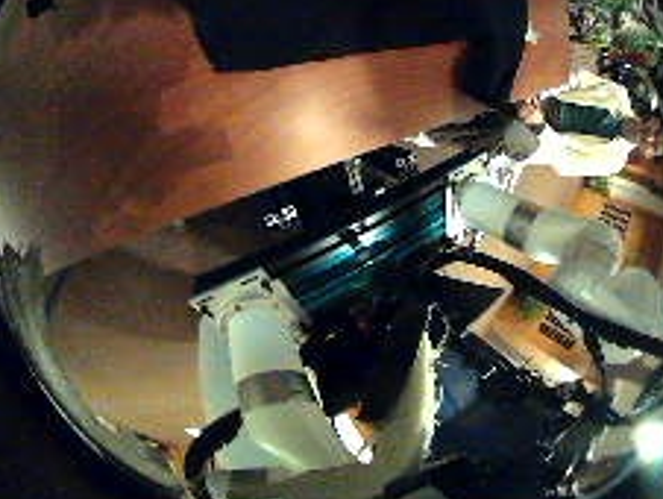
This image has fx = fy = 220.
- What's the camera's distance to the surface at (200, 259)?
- 104.4 cm, roughly.
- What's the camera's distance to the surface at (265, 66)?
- 13.7 cm, roughly.
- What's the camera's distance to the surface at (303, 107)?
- 17.4 cm, roughly.
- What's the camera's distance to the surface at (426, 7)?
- 12.3 cm, roughly.
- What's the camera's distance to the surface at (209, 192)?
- 19.5 cm, roughly.
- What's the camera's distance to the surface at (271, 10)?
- 10.6 cm, roughly.
